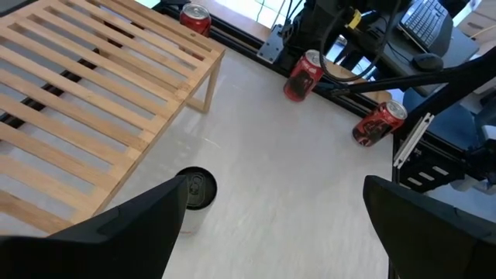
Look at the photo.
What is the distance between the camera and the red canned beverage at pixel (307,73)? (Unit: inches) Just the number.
22.4
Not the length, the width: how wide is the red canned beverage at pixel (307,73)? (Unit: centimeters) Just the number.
6.4
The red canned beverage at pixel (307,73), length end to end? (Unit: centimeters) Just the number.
12.3
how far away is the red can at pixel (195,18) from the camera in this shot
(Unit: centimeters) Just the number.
50.9
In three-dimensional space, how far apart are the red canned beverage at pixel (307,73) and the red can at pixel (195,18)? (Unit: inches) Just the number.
10.5
